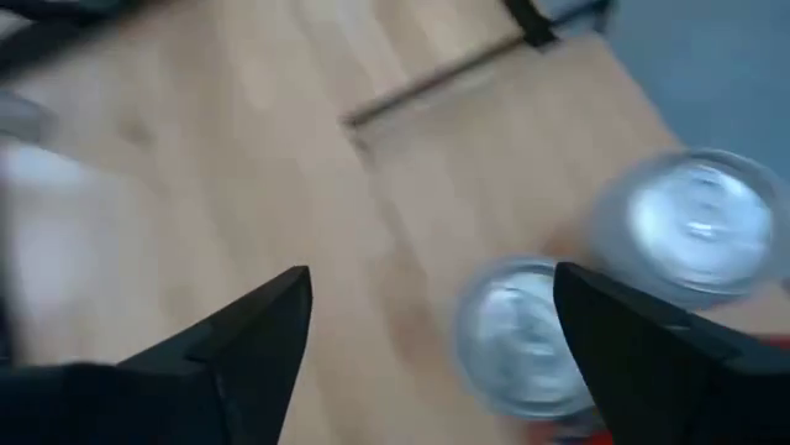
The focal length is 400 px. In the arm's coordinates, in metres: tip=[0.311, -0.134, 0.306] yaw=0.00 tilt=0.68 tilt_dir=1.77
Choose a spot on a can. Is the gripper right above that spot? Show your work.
Can: at (516, 364)
Going straight down, the gripper lands at: (443, 308)
Error right in the image: about 0.026 m
Error up in the image: about -0.020 m
Image right, in the arm's axes = (cos(yaw), sin(yaw)) = (cos(0.00), sin(0.00)) = (1.000, 0.000)
Image up, in the arm's axes = (-sin(yaw), cos(yaw)) = (0.000, 1.000)
Move = error right * image right + error up * image up = 0.026 * (1.000, 0.000) + (-0.020) * (0.000, 1.000) = (0.026, -0.020) m
Target = tip + move = (0.311, -0.134) + (0.026, -0.020) = (0.337, -0.154) m
Distance to move = sqrt(0.026^2 + (-0.020)^2) = 0.033 m
Lined up (within 0.02 m)? 0.033 >= 0.02, so no
